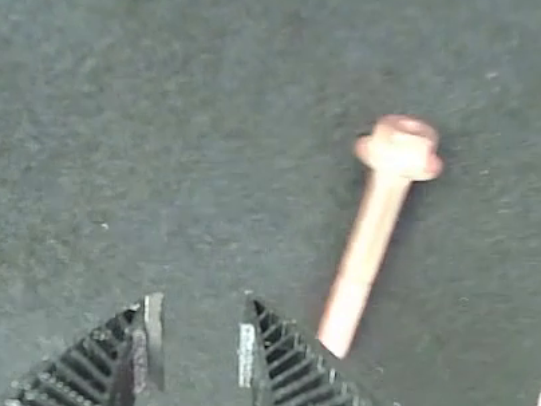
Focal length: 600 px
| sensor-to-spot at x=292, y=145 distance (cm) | 16.0 |
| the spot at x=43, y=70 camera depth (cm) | 15.0 |
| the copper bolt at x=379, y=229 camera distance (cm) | 16.7 |
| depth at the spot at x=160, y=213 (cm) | 16.6 |
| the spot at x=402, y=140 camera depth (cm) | 15.4 |
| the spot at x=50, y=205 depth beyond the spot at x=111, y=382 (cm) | 6.4 |
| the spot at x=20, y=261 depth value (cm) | 17.0 |
